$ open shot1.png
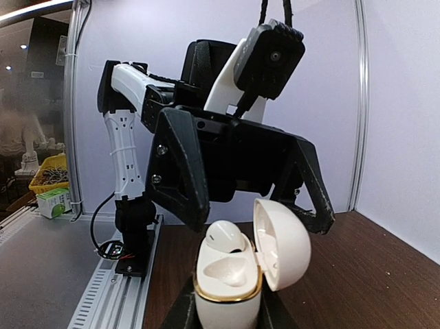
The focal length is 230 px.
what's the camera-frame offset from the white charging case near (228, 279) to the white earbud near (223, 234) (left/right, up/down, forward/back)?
0.1 cm left, 0.9 cm up and 1.8 cm forward.
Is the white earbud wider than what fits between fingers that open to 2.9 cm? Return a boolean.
False
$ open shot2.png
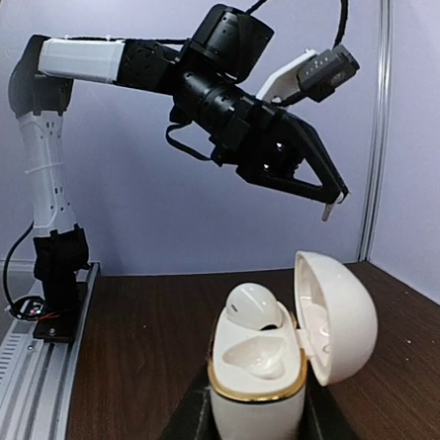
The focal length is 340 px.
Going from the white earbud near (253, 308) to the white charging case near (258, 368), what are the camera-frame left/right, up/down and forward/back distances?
0.1 cm right, 0.9 cm down and 1.6 cm back.
